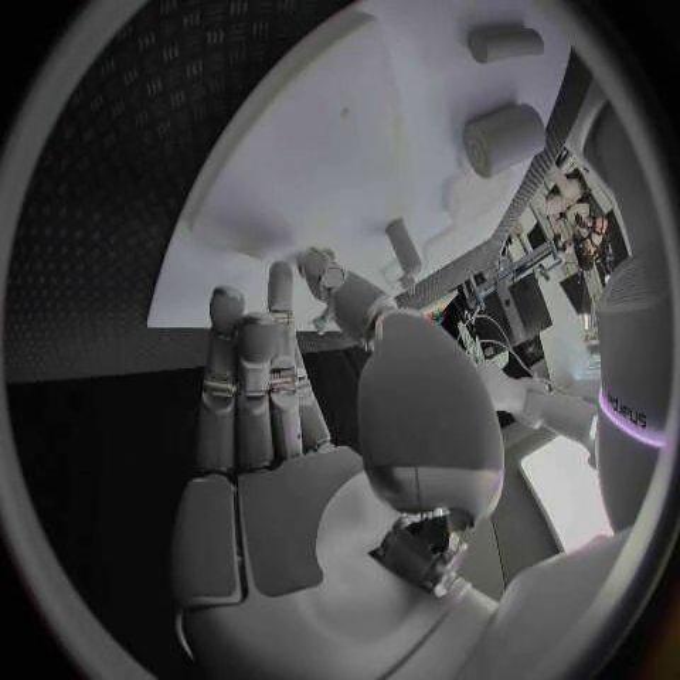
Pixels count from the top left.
* **the board at (x=327, y=156) range from camera:** 7.4 centimetres
* **farther one between the small peg at (x=403, y=245) and pixel (x=293, y=221):** the small peg at (x=403, y=245)
* **lens-to-pixel (x=218, y=240) distance:** 8.9 centimetres
* **pixel (x=288, y=166) camera distance:** 7.2 centimetres
* **pixel (x=360, y=240) depth value:** 14.5 centimetres
* **farther of pixel (x=213, y=197) and pixel (x=182, y=268):** pixel (x=182, y=268)
* **pixel (x=346, y=207) depth:** 10.8 centimetres
